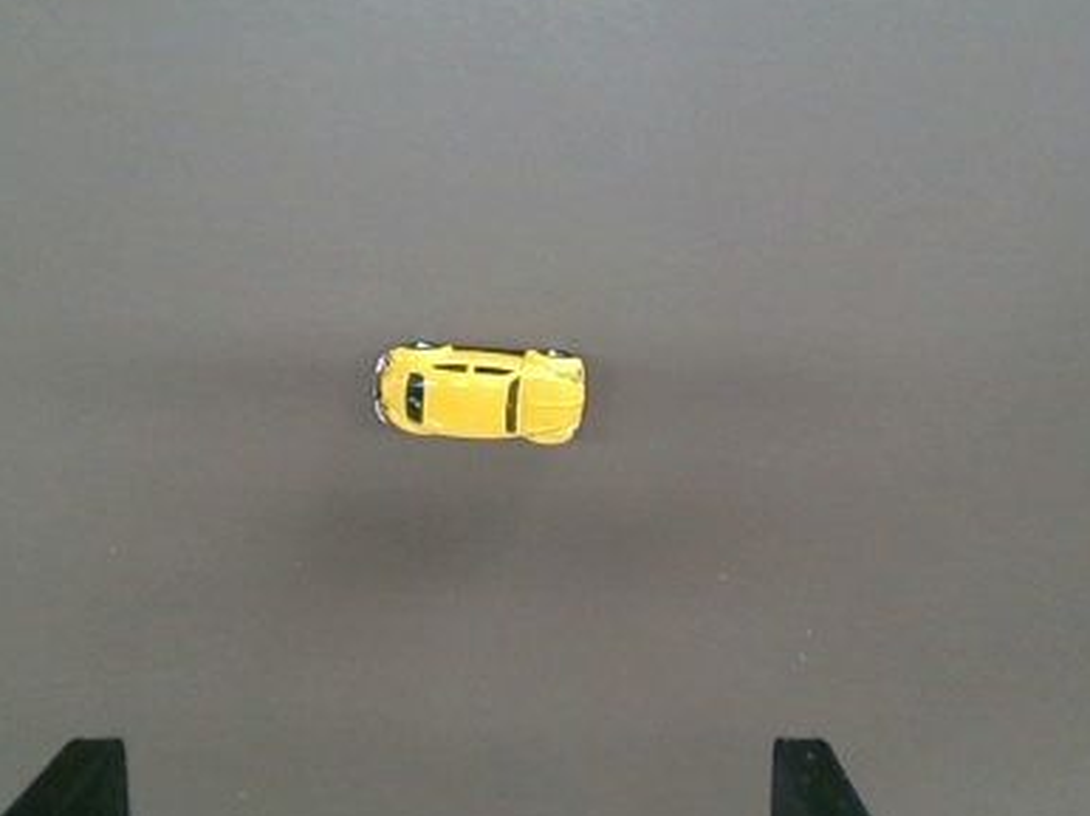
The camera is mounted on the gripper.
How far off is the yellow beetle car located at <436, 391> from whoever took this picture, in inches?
21.9 in
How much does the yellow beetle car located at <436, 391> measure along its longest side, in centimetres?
11.0 cm
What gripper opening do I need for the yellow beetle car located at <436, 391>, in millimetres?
45 mm
